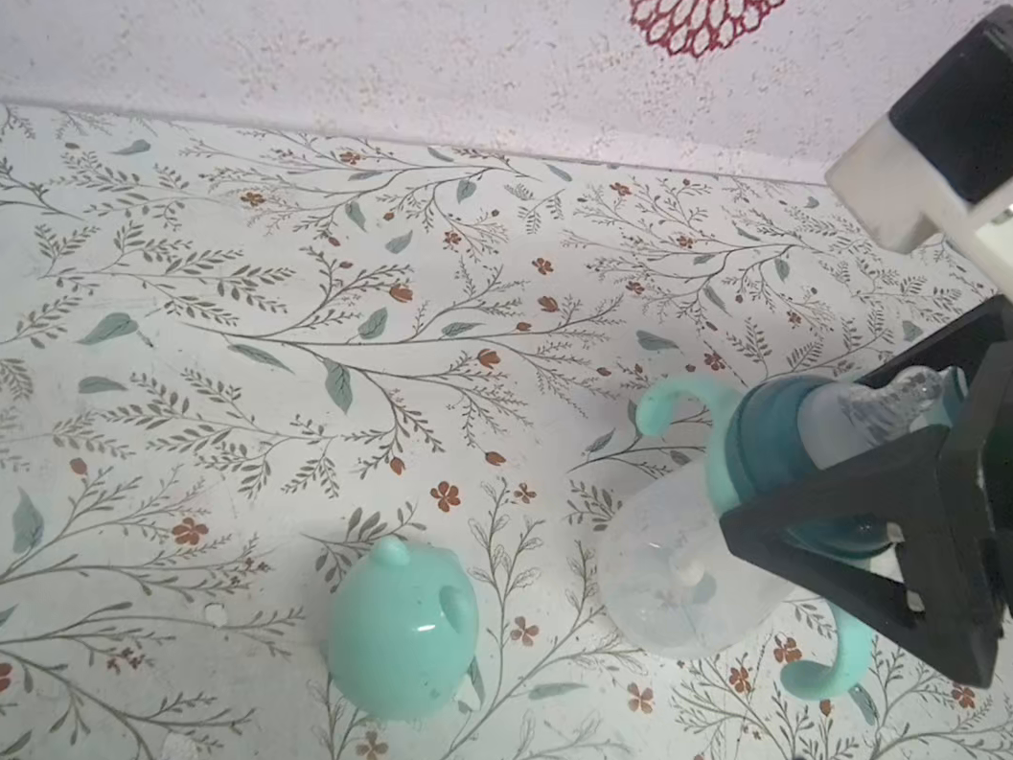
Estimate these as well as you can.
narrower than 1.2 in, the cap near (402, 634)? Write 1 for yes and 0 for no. 0
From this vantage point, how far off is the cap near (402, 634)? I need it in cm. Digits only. 24.6
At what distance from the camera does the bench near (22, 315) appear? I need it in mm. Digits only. 348
